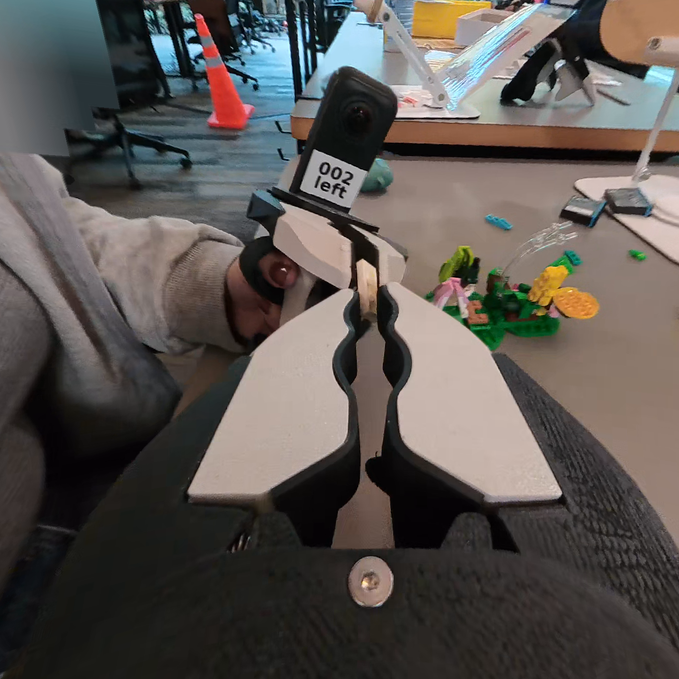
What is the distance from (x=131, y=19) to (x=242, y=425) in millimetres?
2628

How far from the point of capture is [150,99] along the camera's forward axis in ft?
6.997

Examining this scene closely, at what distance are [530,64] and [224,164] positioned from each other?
2.244 m

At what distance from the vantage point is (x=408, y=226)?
0.422 m

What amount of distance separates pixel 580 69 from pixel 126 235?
0.726 m

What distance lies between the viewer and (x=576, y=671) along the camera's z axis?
1.68 inches

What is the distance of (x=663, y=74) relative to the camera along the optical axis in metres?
2.178

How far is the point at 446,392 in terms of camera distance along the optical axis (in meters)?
0.083

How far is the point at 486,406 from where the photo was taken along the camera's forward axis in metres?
0.079

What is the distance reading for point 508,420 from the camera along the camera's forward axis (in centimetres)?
7.6

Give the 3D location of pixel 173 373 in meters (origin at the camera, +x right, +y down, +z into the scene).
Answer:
(-0.157, 0.030, 0.393)

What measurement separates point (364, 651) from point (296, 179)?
0.260 metres

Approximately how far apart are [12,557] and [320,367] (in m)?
0.273

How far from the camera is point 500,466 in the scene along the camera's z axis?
68mm

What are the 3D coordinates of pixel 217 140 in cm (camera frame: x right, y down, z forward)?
(-87.0, -147.4, 280.4)

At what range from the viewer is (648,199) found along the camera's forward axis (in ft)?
1.412

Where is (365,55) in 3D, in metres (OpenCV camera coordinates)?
(0.075, -0.777, 0.990)
